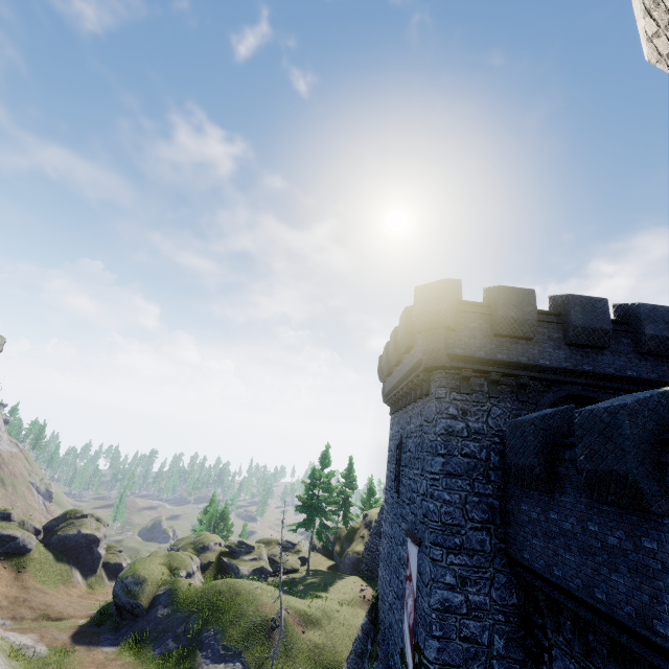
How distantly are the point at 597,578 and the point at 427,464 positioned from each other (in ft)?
18.0

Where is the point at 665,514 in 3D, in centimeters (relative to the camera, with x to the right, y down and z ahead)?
(545, 297, 551)

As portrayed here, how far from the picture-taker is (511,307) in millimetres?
11766

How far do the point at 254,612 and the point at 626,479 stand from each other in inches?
870

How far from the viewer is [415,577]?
1120cm

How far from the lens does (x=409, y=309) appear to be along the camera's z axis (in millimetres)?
14750

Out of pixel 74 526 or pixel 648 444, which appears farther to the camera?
pixel 74 526

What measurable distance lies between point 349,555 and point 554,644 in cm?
3232

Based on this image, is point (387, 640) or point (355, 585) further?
point (355, 585)

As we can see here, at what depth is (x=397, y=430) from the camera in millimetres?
17984

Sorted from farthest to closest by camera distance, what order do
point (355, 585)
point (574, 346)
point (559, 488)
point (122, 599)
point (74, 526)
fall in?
point (74, 526) → point (355, 585) → point (122, 599) → point (574, 346) → point (559, 488)

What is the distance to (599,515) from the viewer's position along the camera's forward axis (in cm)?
691

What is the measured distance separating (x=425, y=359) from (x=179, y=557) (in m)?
29.6

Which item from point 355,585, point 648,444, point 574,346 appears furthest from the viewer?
point 355,585

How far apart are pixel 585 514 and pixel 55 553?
147ft

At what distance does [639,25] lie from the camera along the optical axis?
14.0ft

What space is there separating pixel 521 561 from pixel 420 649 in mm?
4165

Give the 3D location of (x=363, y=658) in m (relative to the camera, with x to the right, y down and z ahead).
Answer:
(1.42, 15.93, 16.47)

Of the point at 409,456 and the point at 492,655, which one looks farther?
the point at 409,456

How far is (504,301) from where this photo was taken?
11.8 metres

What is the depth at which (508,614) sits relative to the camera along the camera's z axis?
9711 millimetres

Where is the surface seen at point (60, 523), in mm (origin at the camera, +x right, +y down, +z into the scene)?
(-28890, 19866, 35219)

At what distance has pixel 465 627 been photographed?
31.5ft
